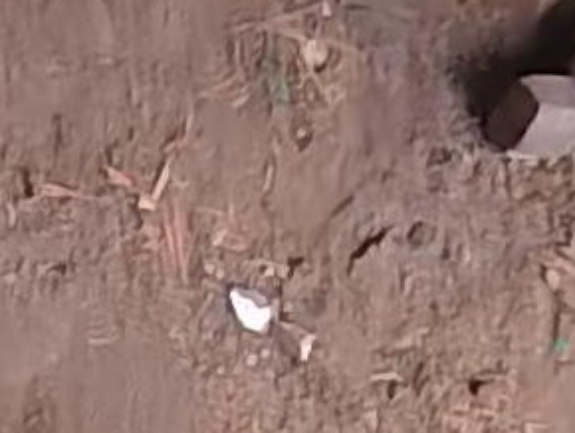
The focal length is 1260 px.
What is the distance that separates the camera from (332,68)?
0.845m

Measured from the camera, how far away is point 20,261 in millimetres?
764

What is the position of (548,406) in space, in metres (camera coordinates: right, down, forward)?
(0.151, 0.110, 0.739)

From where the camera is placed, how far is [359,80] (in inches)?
33.21

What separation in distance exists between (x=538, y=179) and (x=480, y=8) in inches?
4.92

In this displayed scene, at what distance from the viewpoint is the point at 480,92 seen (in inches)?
33.10

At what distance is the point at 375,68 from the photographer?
850 mm

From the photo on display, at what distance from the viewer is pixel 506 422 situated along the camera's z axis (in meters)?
0.731

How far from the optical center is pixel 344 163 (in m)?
0.815

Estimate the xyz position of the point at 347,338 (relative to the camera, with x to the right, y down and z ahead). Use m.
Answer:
(0.036, 0.073, 0.756)

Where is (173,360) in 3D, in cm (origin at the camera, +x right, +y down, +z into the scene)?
(-6.7, 8.5, 74.1)

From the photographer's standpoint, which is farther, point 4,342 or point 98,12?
point 98,12

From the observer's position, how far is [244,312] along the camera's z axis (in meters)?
0.760

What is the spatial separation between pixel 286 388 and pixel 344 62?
23.3cm

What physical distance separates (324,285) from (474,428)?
0.124 metres

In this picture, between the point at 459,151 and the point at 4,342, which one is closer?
the point at 4,342

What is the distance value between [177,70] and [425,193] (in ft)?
0.598

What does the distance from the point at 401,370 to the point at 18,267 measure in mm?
239

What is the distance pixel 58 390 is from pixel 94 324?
0.149 feet

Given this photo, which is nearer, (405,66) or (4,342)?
(4,342)

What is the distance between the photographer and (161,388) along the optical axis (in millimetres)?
731
